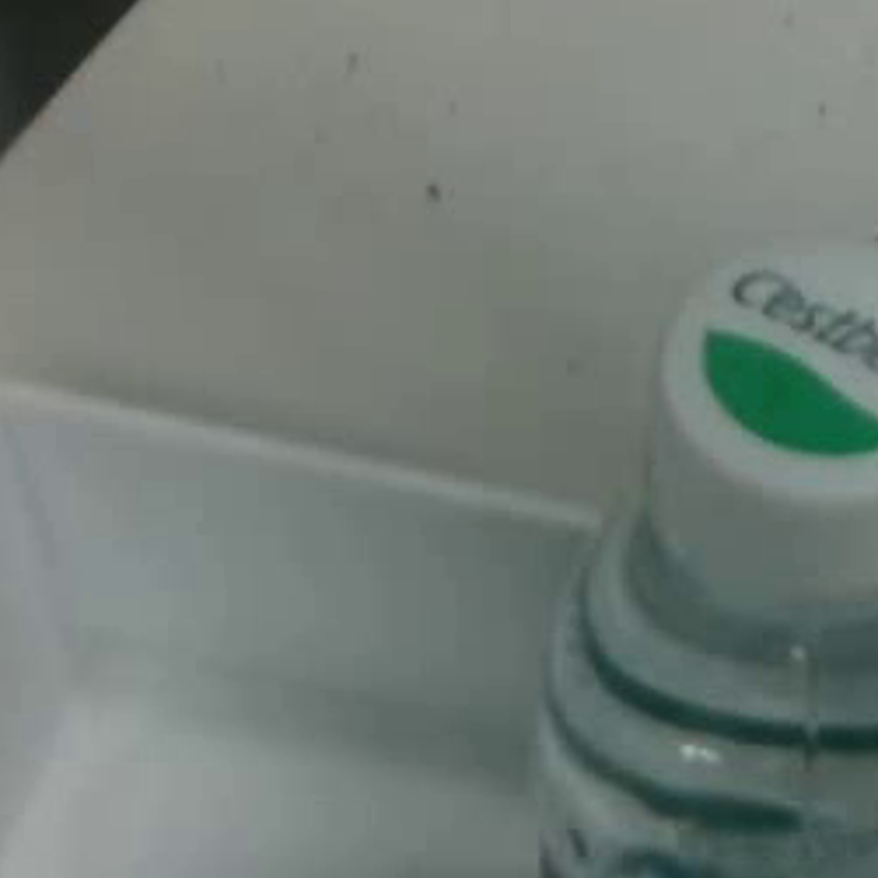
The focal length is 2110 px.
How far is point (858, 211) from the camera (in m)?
0.46
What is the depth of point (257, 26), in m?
0.48
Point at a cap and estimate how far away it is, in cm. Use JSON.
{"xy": [816, 442], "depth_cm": 22.6}
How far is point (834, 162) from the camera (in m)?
0.46
